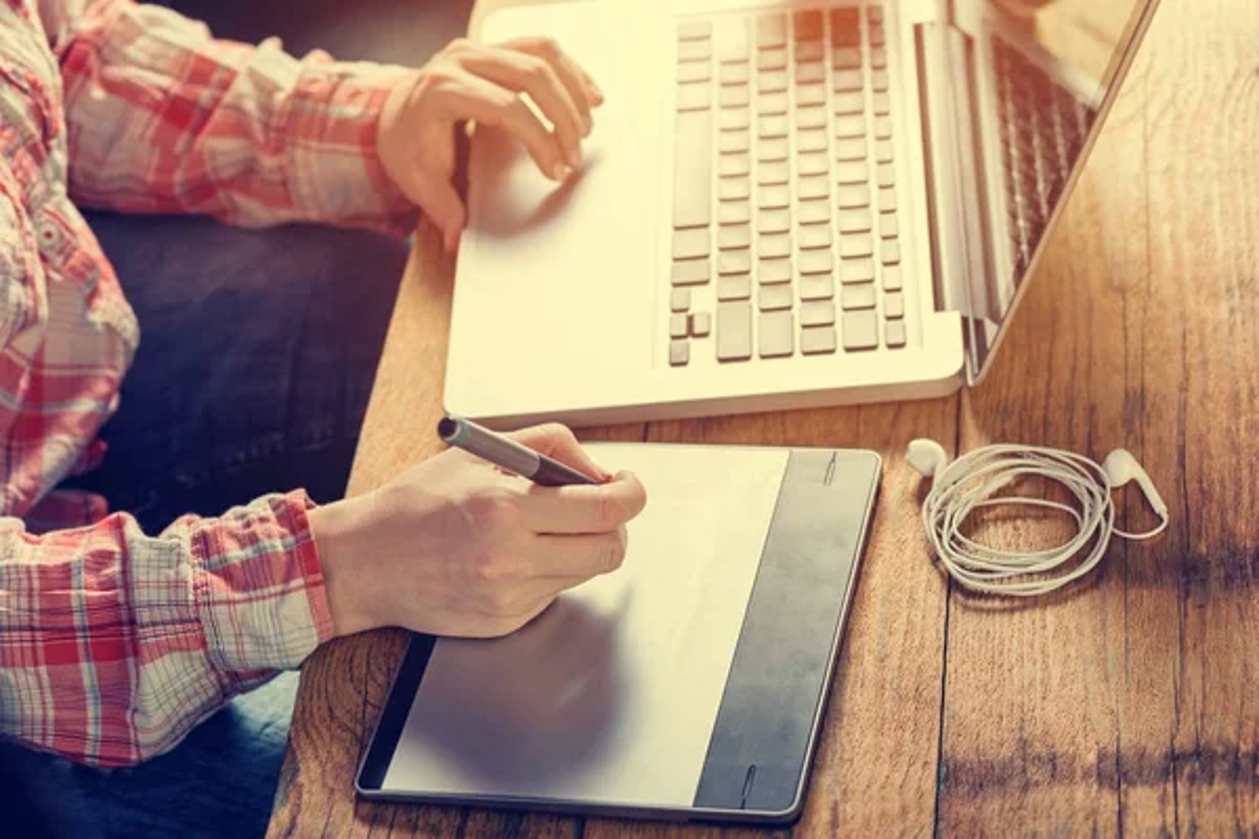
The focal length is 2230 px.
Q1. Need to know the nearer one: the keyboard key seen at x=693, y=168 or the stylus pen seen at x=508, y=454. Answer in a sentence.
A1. In this photo, of the keyboard key seen at x=693, y=168 and the stylus pen seen at x=508, y=454, the one closer to the camera is the stylus pen.

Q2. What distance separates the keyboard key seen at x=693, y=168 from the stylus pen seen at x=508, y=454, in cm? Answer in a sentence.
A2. distance from the keyboard key seen at x=693, y=168 to the stylus pen seen at x=508, y=454 is roughly 25 centimetres

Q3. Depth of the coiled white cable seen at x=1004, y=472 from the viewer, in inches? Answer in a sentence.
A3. In this image, the depth of the coiled white cable seen at x=1004, y=472 is roughly 38 inches.

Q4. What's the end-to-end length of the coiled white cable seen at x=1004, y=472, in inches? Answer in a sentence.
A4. In the real world, the longest dimension of the coiled white cable seen at x=1004, y=472 is about 4 inches.

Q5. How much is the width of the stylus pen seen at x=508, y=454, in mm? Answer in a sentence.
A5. The estimated width of the stylus pen seen at x=508, y=454 is 12 millimetres.

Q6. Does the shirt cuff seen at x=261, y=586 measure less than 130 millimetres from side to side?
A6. yes

